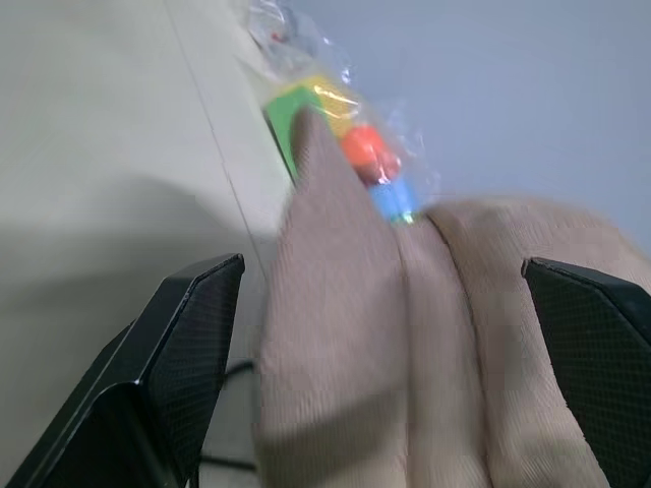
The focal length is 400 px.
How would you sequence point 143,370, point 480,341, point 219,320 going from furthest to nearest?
point 480,341 → point 219,320 → point 143,370

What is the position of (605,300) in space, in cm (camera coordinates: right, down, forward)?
(5.2, 1.0, 7.2)

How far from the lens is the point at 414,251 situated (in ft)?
0.448

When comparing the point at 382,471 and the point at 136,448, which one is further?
the point at 382,471

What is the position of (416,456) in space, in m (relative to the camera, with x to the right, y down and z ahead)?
(0.024, 0.054, 0.100)

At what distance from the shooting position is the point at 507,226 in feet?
0.423

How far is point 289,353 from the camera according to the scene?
87 mm

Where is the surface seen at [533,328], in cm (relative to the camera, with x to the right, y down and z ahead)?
(5.8, 2.3, 10.9)

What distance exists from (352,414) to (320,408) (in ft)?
0.035

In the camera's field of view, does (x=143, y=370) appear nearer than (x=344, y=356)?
Yes

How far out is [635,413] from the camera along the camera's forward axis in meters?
0.066

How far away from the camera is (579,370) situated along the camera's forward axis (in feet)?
0.265

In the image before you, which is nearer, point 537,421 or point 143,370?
point 143,370

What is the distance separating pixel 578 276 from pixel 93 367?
0.091 metres

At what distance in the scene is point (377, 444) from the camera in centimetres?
9.4

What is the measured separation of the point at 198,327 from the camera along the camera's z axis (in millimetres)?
75

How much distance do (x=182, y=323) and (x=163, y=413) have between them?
1.4 cm

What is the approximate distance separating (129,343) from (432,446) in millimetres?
78

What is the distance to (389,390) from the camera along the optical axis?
3.95 inches

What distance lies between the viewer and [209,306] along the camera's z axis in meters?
0.079

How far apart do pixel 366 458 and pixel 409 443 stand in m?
0.015

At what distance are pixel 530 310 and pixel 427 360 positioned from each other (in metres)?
0.032

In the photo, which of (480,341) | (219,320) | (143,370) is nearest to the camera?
(143,370)
